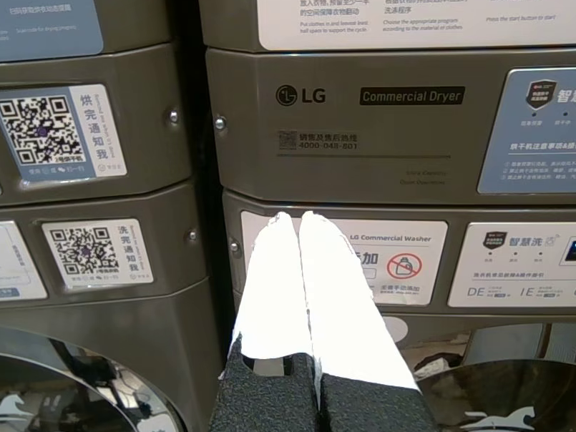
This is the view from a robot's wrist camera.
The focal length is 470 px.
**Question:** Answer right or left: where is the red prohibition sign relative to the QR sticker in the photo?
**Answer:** Right.

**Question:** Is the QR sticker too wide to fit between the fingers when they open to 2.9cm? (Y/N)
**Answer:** Y.

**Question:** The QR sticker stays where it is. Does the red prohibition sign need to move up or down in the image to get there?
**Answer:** Up.

